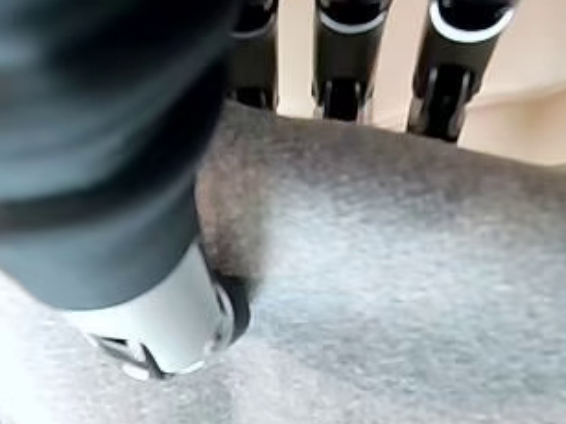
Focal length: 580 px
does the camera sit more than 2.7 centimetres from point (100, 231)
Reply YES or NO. YES
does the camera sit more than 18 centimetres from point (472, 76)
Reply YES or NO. NO
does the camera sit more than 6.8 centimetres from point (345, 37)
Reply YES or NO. YES
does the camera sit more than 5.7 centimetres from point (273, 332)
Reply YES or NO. YES
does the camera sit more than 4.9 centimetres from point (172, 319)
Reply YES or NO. YES
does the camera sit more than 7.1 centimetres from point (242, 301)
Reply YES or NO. YES
